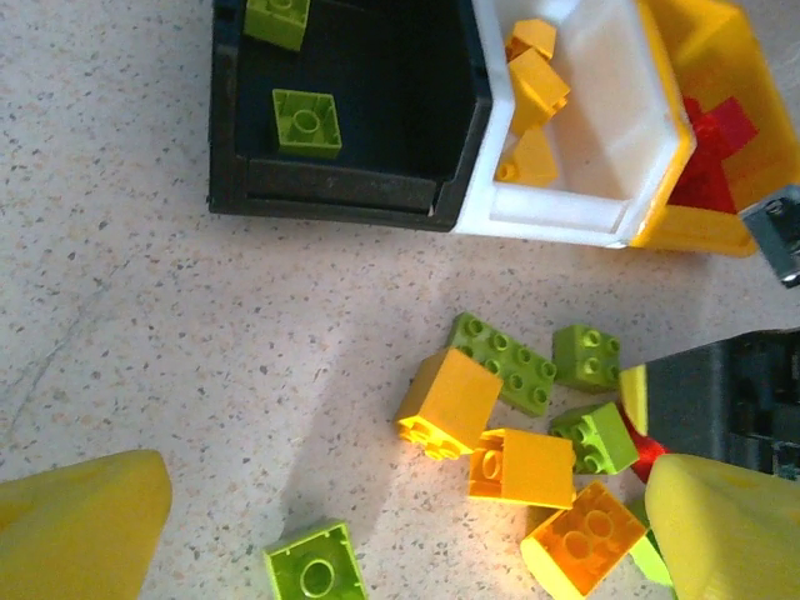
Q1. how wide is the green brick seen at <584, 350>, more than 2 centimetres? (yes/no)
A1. Yes.

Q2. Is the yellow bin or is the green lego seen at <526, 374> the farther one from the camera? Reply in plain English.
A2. The yellow bin is further away.

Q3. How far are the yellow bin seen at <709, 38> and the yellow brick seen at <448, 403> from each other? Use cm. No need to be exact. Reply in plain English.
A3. It's about 36 centimetres.

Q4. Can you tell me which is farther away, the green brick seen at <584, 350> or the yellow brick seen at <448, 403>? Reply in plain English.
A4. Probably the green brick.

